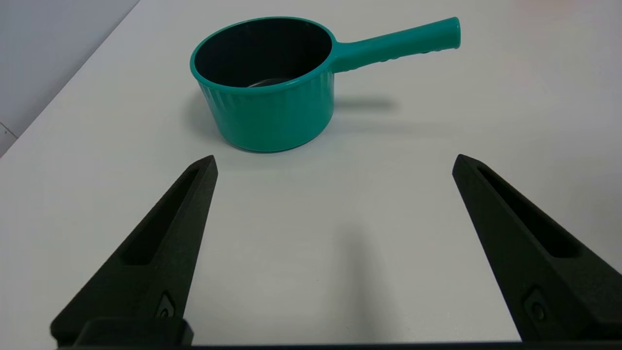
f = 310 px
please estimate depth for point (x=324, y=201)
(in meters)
0.219 m.
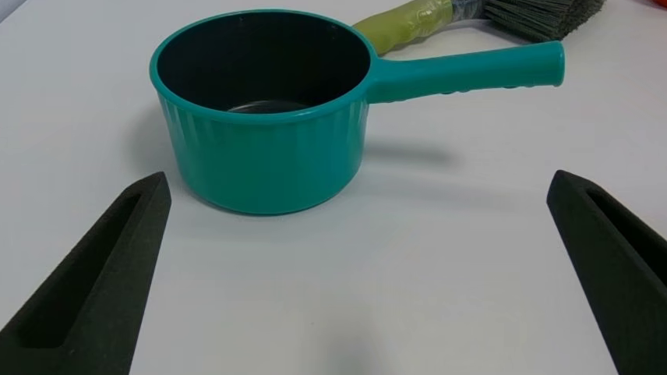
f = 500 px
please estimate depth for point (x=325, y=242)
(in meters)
0.246 m.
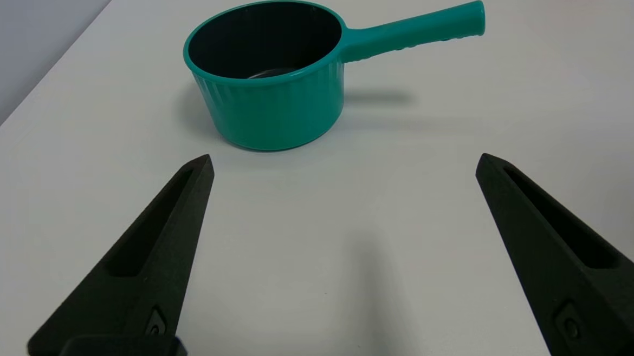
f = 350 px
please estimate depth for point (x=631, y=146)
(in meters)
0.227 m.
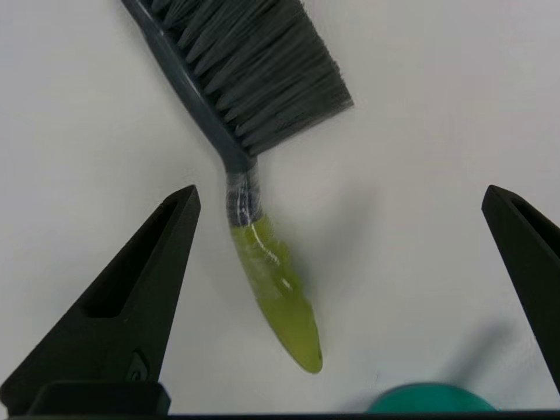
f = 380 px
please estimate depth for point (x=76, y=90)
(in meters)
0.250 m.
